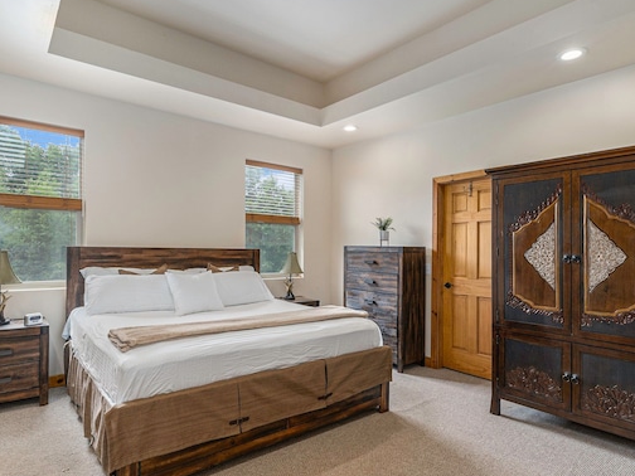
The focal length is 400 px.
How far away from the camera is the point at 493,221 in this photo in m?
3.22

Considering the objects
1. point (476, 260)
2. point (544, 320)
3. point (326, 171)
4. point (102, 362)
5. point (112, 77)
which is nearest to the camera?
point (102, 362)

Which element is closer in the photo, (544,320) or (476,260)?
(544,320)

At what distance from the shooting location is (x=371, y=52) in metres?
3.98

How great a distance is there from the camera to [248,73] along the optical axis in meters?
4.11

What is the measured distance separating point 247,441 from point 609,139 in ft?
11.3

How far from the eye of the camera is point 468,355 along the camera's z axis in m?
4.15

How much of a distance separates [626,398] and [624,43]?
2331mm

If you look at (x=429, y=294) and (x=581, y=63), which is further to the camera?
(x=429, y=294)

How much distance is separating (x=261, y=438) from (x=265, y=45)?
339 centimetres

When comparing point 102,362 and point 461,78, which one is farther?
point 461,78

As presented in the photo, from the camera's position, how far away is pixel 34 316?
3.26 meters

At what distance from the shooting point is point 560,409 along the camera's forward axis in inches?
109

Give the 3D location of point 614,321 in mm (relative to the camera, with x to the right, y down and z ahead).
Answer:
(1919, 542, 2548)

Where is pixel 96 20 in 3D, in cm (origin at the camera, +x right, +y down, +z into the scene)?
(-174, -171, 323)

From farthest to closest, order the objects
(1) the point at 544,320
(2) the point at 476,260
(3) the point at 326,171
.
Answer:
(3) the point at 326,171
(2) the point at 476,260
(1) the point at 544,320

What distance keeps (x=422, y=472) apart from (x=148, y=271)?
2.97m

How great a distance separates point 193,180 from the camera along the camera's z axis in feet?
14.6

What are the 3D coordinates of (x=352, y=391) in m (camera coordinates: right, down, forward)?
(0.25, 1.11, 2.85)

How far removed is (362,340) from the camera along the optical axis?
118 inches

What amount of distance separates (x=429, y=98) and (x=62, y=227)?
3.61m

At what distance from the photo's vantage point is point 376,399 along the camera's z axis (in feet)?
10.1

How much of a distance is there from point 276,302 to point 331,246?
6.16 ft
